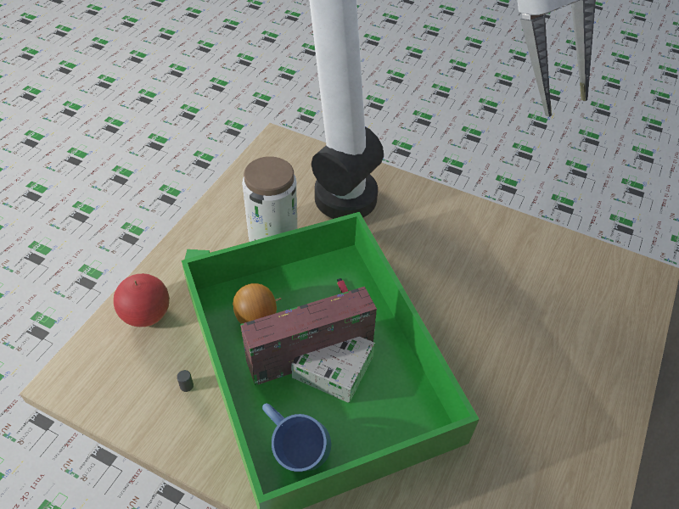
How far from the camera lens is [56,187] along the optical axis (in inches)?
87.49

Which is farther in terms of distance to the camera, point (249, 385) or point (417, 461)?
point (249, 385)

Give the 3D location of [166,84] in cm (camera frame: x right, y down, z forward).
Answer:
(-69.0, -68.0, 261.7)

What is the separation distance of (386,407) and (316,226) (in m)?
0.313

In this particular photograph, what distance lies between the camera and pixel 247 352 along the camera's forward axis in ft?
3.038

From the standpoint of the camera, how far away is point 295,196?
1.059m

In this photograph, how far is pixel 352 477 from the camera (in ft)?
2.732

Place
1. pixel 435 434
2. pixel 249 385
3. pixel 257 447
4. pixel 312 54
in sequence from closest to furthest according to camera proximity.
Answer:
pixel 435 434
pixel 257 447
pixel 249 385
pixel 312 54

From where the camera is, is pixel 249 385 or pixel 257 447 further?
pixel 249 385

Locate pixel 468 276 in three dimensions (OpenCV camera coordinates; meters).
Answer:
(0.217, 0.037, 1.106)

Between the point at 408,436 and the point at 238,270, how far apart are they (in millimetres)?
381

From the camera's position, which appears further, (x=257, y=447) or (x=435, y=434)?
(x=257, y=447)

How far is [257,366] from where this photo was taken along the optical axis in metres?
0.923

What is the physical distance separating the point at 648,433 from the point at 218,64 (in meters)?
2.273

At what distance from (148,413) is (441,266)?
52.5 centimetres

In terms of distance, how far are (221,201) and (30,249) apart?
1.130 metres

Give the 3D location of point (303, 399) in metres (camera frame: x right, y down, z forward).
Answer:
(-0.052, 0.210, 0.945)

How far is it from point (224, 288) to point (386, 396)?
321mm

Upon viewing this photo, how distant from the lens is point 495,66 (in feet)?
9.080

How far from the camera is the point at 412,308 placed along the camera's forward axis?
96.7 cm

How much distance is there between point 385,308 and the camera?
1.054 m

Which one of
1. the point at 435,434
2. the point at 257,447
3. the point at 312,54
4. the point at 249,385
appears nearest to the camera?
the point at 435,434

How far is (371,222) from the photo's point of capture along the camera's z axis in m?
1.179
